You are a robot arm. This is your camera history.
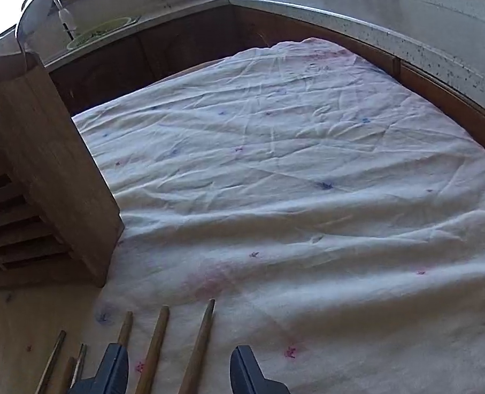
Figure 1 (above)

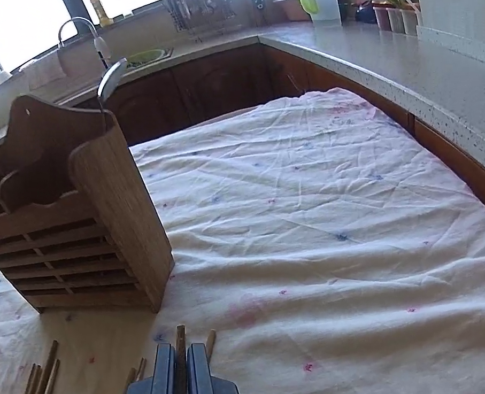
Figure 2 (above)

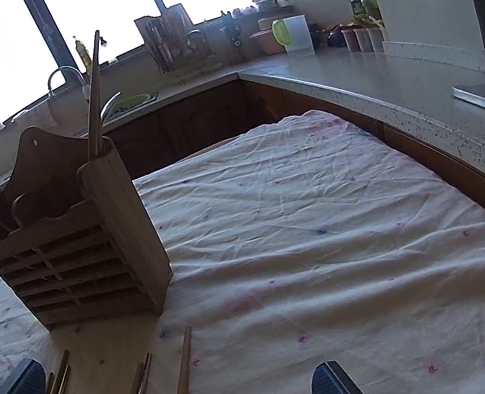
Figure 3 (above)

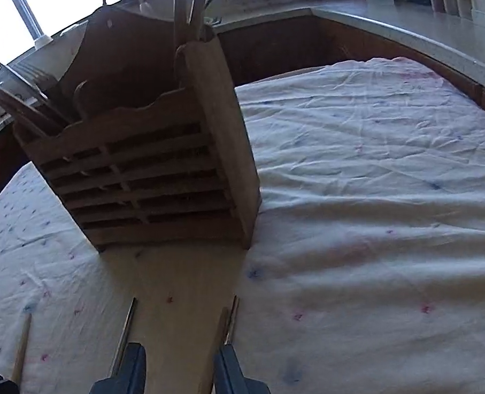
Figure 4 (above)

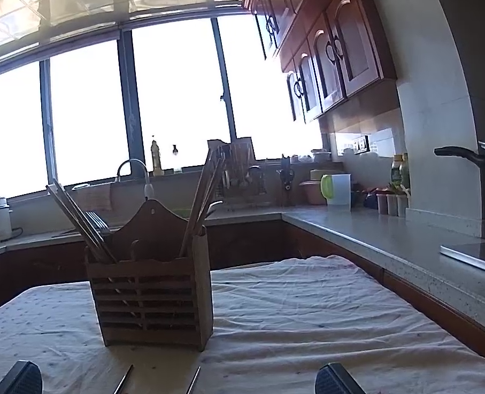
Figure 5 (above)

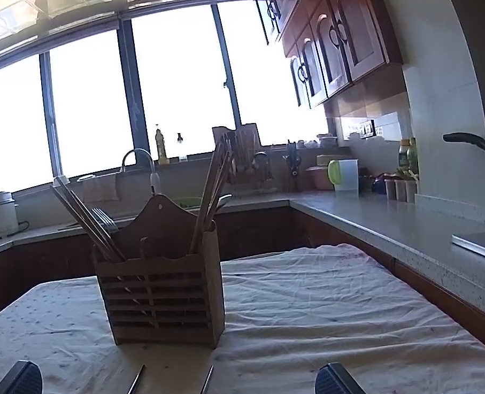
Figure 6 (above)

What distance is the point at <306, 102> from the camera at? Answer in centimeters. I'd say 188.6 cm.
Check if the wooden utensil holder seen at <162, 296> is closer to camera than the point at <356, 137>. yes
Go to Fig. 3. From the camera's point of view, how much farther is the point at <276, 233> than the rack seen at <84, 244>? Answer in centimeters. The point at <276, 233> sits 8.9 cm further back.
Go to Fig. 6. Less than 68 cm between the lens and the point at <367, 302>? yes
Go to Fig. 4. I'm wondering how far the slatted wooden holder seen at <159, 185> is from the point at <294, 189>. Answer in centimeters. About 11.3 cm apart.
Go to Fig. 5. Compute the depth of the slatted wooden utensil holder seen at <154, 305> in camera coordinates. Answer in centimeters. 37.0 cm.
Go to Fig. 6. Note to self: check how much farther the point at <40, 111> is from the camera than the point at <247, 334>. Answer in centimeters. Depth difference is 171.3 cm.
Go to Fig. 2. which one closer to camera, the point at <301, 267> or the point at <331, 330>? That would be the point at <331, 330>.
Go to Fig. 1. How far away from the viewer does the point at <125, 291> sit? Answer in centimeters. The depth is 18.3 cm.
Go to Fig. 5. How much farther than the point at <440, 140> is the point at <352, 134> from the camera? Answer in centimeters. My estimate is 112.1 cm.
